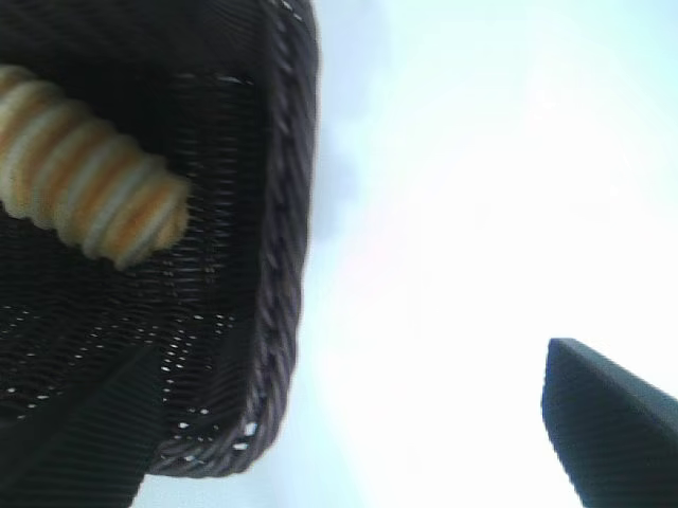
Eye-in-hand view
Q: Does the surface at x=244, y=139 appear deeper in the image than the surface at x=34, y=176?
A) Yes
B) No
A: A
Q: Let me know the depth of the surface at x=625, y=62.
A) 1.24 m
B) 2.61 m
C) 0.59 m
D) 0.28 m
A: D
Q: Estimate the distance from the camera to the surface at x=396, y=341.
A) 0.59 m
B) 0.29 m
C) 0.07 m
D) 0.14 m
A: B
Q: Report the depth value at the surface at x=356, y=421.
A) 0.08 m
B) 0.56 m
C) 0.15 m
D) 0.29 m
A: D
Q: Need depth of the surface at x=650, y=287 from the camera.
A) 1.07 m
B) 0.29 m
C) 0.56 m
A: B
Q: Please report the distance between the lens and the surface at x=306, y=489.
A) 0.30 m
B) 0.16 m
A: A
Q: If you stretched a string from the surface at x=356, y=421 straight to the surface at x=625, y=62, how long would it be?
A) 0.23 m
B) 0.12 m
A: A
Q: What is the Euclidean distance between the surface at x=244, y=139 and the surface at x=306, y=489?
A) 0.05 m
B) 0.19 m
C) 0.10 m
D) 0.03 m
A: B
